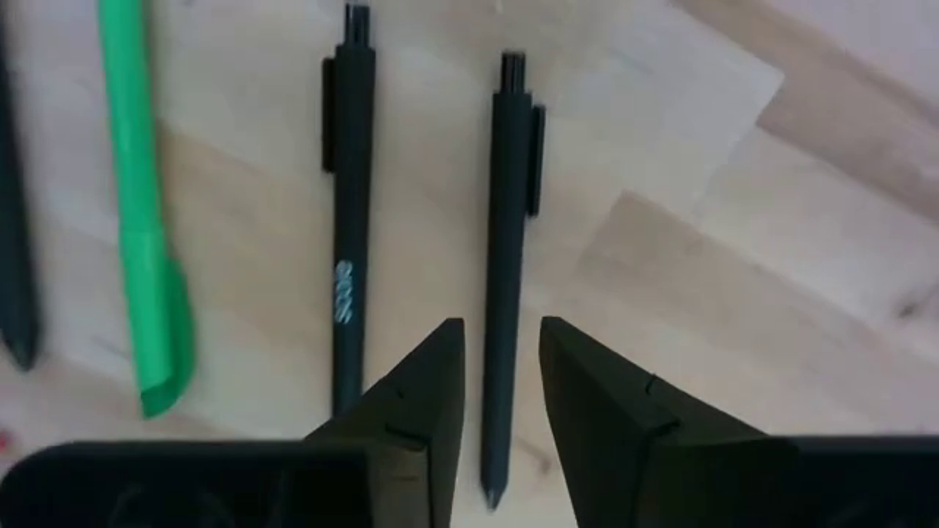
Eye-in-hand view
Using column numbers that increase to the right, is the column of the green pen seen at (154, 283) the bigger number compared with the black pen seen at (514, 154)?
No.
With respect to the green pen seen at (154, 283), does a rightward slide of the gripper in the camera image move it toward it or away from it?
Away from it.
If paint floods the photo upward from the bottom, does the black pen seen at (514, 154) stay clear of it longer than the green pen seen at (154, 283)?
Yes.
